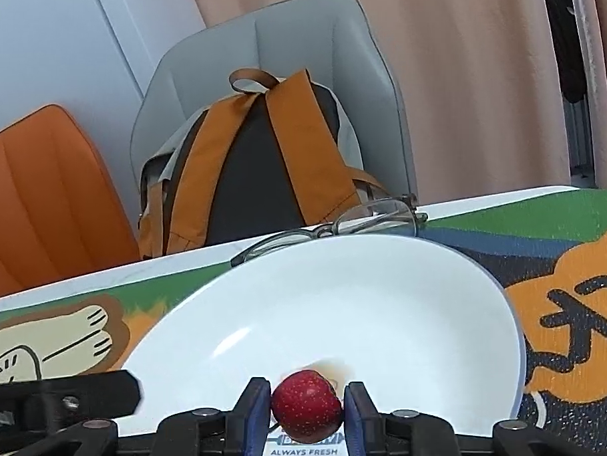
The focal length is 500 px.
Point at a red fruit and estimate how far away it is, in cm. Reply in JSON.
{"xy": [308, 407], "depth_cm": 12.0}
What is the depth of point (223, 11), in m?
1.277
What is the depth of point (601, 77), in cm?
117.2
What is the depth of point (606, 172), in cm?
134.2
